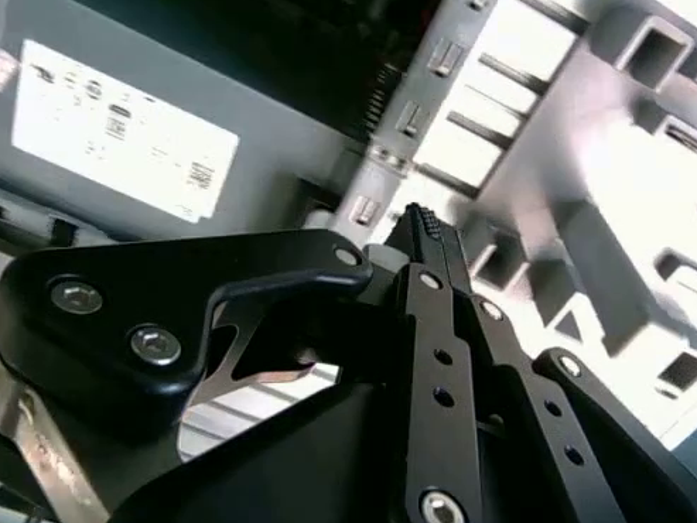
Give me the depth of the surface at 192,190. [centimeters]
22.3 cm.

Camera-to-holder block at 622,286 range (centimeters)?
28.6 cm.

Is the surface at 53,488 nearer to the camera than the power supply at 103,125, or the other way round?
The surface at 53,488.

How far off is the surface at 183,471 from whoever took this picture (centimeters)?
6.6 cm.

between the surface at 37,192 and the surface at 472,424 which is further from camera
The surface at 37,192.

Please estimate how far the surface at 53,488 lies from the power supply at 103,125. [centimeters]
16.7 cm.

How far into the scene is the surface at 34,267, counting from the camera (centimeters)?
8.0 cm.

